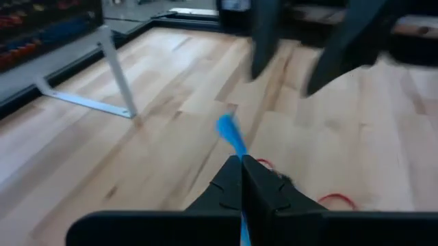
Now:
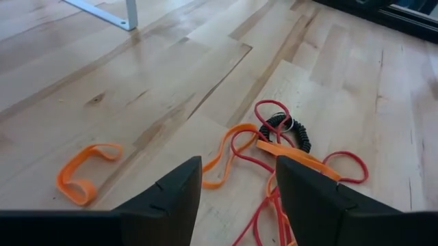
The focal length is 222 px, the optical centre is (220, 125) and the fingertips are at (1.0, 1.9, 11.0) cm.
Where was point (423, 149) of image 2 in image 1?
[412, 171]
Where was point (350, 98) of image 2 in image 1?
[332, 133]
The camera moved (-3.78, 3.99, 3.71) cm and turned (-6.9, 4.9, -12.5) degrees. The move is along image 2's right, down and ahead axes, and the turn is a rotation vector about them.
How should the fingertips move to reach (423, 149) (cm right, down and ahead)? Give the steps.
Match in image 1: (412, 171)
Lens distortion: small
Without the rotation = (412, 171) rotated by (6.9, -4.9, 12.5) degrees = (367, 177)
Disparity in x = 367 − 423 = -56 px
Pixels from centre = 367 − 220 = 147 px
Depth = (focal length × move right − pixels from centre × move ahead) ÷ disparity = (222 × (-3.78) − 147 × 3.71) ÷ (-56) = (-839.16 − 545.37) ÷ (-56) = -1384.53 ÷ (-56) = 24.7 cm
Right of the camera ≈ 22.9 cm
Down from the camera ≈ 2.7 cm
From the fingertips = (right, down, depth) − fingertips = (22.9, 2.7, 24.7) − (1.0, 1.9, 11.0) = (21.9, 0.8, 13.7) cm
Is that point where the fingertips would close? no
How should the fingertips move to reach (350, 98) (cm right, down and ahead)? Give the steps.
Match in image 1: (332, 133)
Lens distortion: small
Without the rotation = (332, 133) rotated by (6.9, -4.9, 12.5) degrees = (308, 128)
Disparity in x = 308 − 350 = -42 px
Pixels from centre = 308 − 220 = 88 px
Depth = (focal length × move right − pixels from centre × move ahead) ÷ disparity = (222 × (-3.78) − 88 × 3.71) ÷ (-42) = (-839.16 − 326.48) ÷ (-42) = -1165.64 ÷ (-42) = 27.8 cm
Right of the camera = (x − centre x) × depth ÷ focal length = (350 − 220) × 27.8 ÷ 222 = 16.3 cm
Down from the camera = (y − centre y) × depth ÷ focal length = (98 − 125) × 27.8 ÷ 222 = -3.4 cm
From the fingertips = (right, down, depth) − fingertips = (16.3, -3.4, 27.8) − (1.0, 1.9, 11.0) = (15.3, -5.3, 16.8) cm
Is that point where the fingertips would close? no
